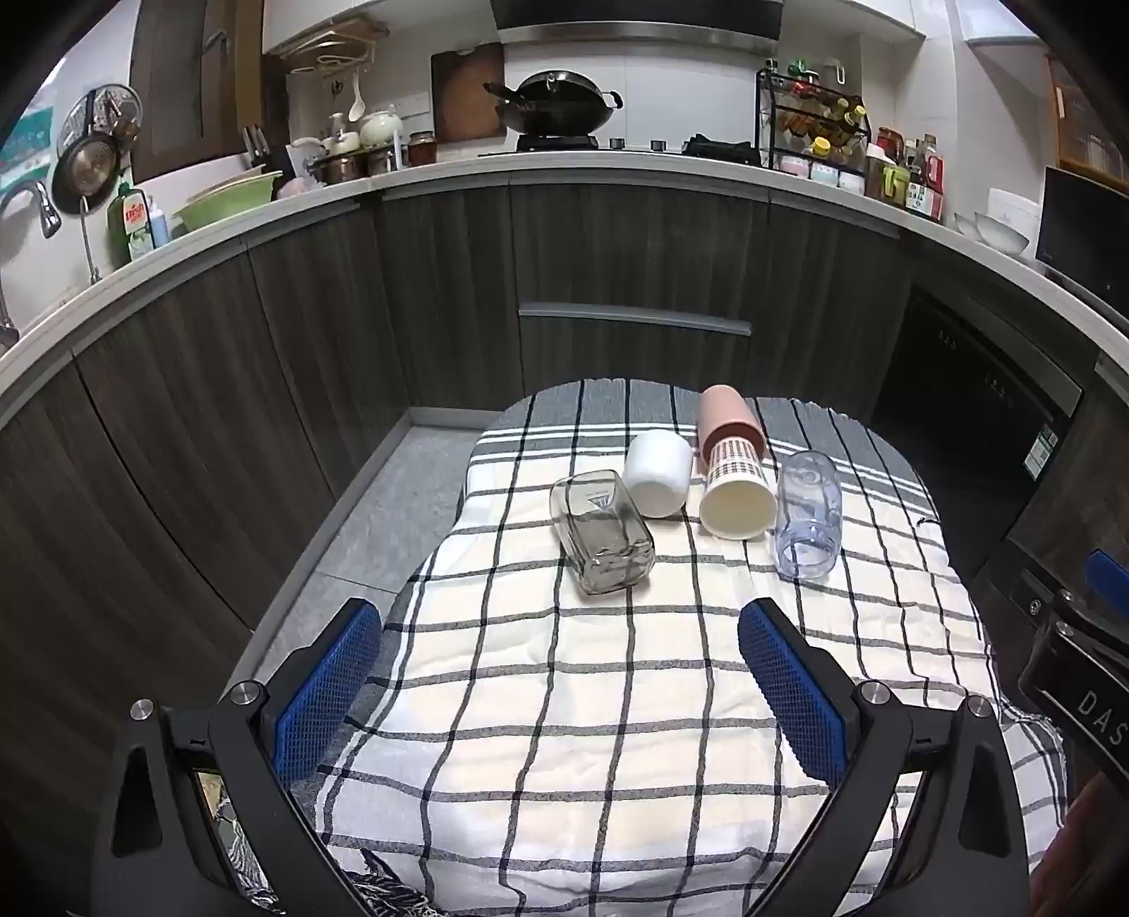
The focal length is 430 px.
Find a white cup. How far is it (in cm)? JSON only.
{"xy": [658, 473], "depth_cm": 38.5}
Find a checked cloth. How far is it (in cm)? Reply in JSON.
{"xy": [600, 706], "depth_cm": 28.0}
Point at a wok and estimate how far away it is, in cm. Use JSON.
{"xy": [558, 106], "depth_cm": 80.6}
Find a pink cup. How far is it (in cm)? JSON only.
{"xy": [727, 417], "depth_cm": 43.3}
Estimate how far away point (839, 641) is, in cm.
30.1
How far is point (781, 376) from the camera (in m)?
1.020
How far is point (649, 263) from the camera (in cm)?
91.1
